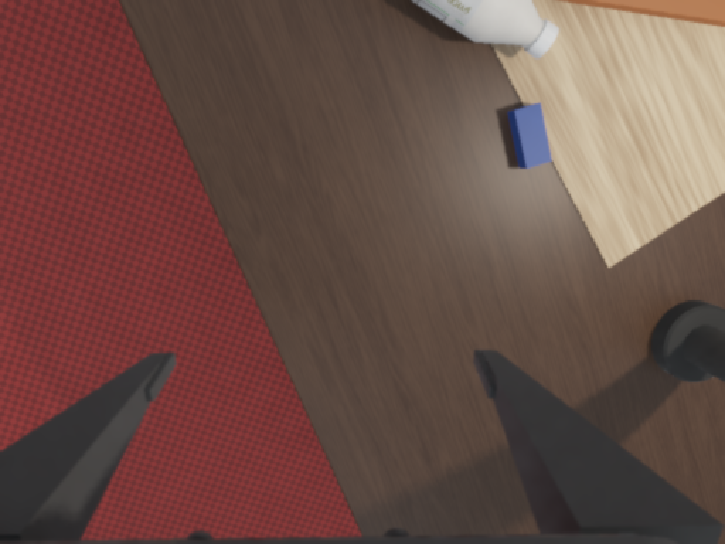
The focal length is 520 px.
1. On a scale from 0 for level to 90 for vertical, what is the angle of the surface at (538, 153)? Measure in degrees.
0
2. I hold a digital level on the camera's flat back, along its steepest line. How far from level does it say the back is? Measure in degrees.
14
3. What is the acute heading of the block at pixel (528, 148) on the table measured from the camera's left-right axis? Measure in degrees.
74
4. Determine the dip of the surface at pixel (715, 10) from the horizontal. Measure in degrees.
0
